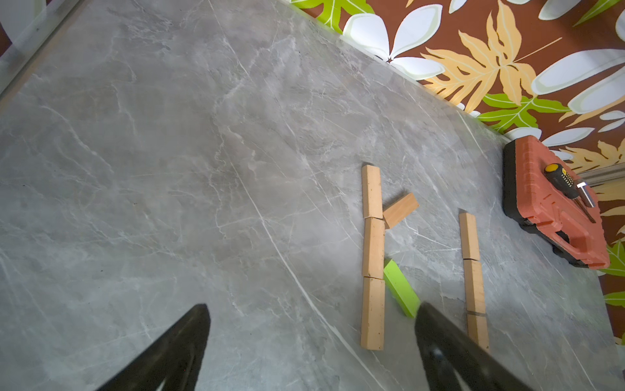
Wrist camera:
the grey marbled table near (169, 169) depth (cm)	23.9
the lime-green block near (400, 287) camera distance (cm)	30.2
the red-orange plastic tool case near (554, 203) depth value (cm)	44.2
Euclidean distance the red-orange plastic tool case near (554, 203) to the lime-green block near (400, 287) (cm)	40.8
